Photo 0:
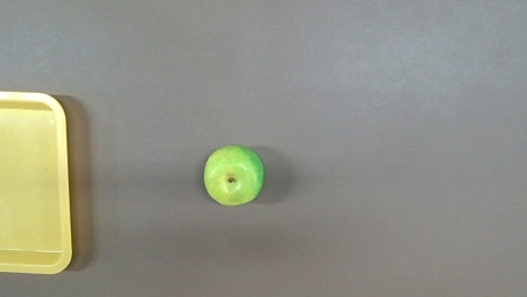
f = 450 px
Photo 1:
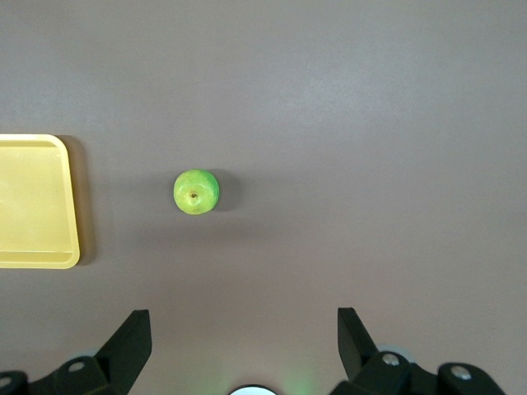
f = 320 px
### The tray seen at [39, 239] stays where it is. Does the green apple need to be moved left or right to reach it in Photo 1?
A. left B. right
A

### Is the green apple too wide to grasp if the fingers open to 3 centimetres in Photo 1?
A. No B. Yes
B

